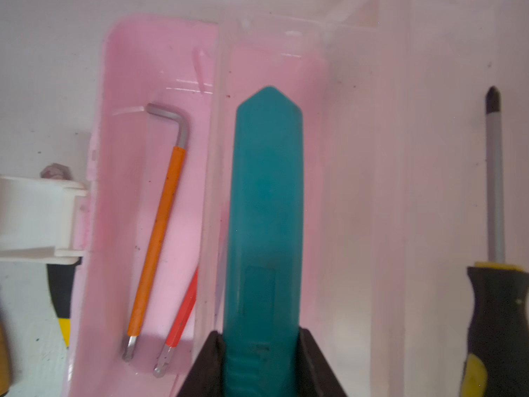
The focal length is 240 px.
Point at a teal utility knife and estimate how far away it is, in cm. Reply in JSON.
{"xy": [263, 278], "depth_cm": 8.2}
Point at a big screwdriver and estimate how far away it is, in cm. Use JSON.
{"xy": [502, 392], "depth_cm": 10.0}
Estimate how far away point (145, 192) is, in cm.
21.9
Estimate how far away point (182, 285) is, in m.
0.216
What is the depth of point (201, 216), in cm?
22.0
